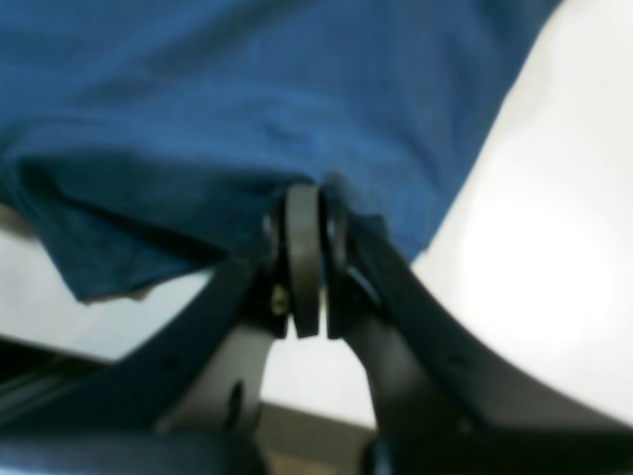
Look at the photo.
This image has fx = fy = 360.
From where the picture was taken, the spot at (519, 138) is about 201 millimeters away.
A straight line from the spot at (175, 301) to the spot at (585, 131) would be 242 millimeters long.
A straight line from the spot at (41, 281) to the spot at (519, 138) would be 286 millimeters long.
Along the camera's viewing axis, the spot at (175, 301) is 192 millimeters out.
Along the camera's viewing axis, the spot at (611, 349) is 195 millimeters out.
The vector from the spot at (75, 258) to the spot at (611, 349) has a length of 280 millimeters.
